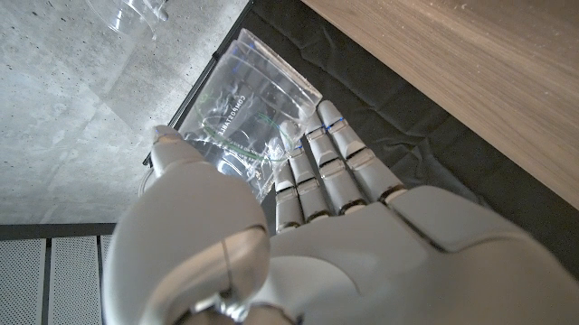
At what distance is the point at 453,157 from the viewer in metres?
0.356

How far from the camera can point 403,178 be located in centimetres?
38.8

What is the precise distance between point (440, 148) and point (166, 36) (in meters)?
0.937

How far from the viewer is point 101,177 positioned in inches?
41.54

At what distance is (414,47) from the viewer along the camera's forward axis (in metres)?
0.325

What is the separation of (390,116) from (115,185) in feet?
4.518

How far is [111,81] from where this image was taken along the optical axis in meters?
0.784

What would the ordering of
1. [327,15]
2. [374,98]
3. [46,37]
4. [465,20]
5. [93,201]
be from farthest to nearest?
[93,201] > [46,37] > [327,15] > [374,98] > [465,20]

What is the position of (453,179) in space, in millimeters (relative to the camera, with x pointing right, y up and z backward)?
(292, -18, -349)

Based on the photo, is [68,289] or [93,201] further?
[93,201]

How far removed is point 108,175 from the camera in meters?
1.066

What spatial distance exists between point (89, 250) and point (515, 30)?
5.711 feet

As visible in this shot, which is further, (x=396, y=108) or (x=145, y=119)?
(x=145, y=119)

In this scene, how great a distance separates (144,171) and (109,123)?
0.335 meters

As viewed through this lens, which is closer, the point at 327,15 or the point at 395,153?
the point at 395,153

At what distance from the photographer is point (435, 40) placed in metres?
0.279

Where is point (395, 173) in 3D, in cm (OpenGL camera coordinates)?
(21.8, -1.1, -39.7)

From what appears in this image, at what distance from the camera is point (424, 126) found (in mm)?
390

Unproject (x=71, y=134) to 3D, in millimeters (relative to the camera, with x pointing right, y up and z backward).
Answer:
(-903, 128, -849)

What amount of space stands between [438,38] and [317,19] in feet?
1.381

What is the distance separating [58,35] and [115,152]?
0.492 m

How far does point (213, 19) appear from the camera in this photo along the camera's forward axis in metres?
0.802

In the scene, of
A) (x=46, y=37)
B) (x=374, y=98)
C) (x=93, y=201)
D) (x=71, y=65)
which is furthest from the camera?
(x=93, y=201)
